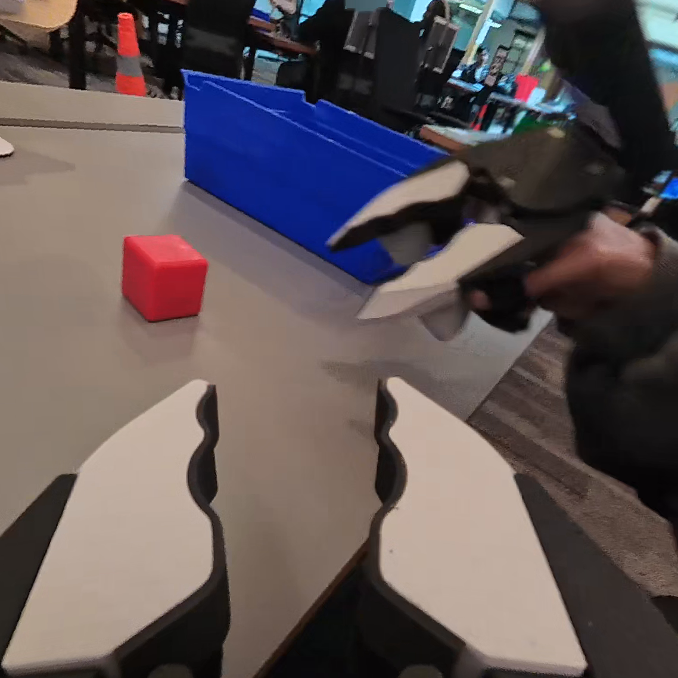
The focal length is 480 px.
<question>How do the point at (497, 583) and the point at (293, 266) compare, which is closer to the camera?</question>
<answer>point at (497, 583)</answer>
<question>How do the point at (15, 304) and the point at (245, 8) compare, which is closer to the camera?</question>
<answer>point at (15, 304)</answer>
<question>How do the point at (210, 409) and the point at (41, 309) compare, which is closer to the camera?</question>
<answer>point at (210, 409)</answer>
